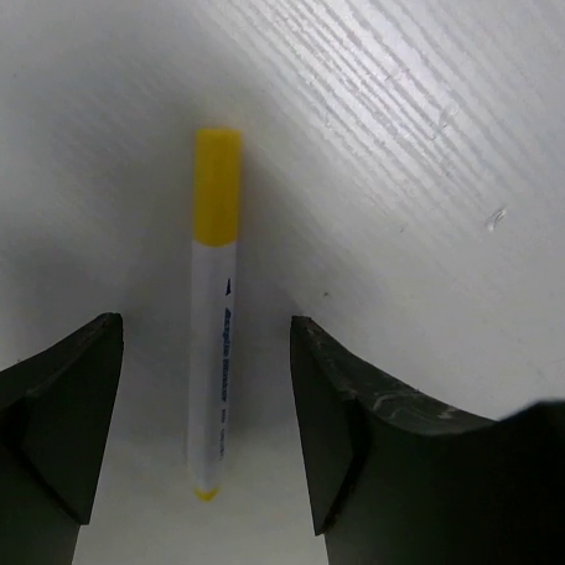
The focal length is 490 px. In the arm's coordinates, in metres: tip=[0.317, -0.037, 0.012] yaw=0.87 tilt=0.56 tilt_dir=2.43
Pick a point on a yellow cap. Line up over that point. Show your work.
Yellow cap: pixel (217, 187)
Where the gripper would land: (203, 326)
Offset right in the image: about 0.004 m
Offset up in the image: about 0.044 m
Image right, in the arm's axes = (cos(yaw), sin(yaw)) = (cos(0.87), sin(0.87)) = (0.645, 0.764)
Image up, in the arm's axes = (-sin(yaw), cos(yaw)) = (-0.764, 0.645)
Move = offset right * image right + offset up * image up = 0.004 * (0.645, 0.764) + 0.044 * (-0.764, 0.645) = (-0.031, 0.031) m
Target = tip + move = (0.317, -0.037) + (-0.031, 0.031) = (0.286, -0.006) m
Length of the move = sqrt((-0.031)^2 + 0.031^2) = 0.044 m
Already lined up (within 0.02 m)? 0.044 >= 0.02, so no
